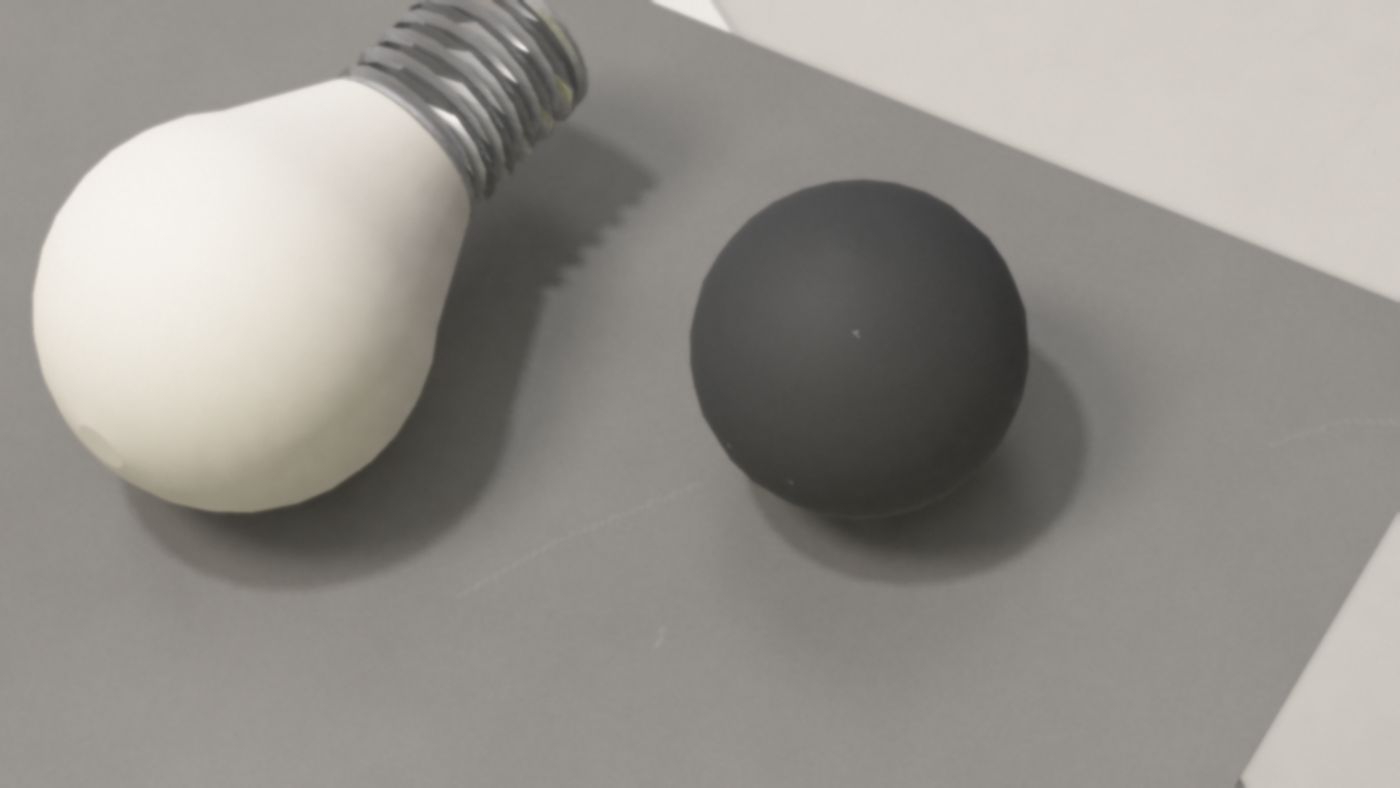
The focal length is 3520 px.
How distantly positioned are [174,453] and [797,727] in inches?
3.32

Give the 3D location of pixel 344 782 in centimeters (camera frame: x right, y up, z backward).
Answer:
(-4.4, -4.8, -43.9)

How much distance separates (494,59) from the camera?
1.515ft

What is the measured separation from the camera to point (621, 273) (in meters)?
0.482

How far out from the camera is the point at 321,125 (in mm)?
445

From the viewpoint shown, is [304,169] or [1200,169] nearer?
[304,169]

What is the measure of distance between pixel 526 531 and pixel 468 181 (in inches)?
1.82

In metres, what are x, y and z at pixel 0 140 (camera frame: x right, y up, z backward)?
(-0.101, 0.037, -0.508)

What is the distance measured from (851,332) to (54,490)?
0.116m

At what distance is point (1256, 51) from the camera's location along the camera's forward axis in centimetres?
157.8

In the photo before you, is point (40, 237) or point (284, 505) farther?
point (40, 237)

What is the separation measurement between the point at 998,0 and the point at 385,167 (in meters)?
1.189

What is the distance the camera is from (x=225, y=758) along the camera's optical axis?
443 mm

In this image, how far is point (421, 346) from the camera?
44.5cm

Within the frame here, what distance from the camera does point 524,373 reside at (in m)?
0.474

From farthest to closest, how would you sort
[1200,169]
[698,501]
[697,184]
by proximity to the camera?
[1200,169]
[697,184]
[698,501]

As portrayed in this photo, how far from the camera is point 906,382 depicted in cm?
42.4

